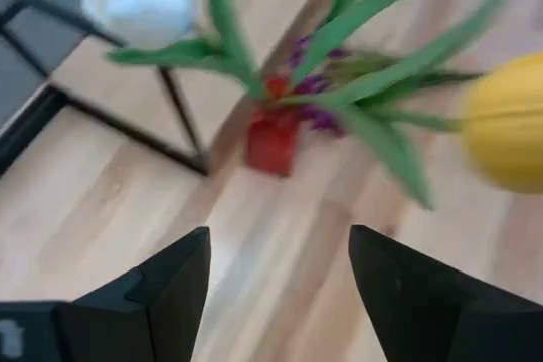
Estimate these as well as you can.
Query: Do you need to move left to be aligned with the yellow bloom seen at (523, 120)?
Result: No.
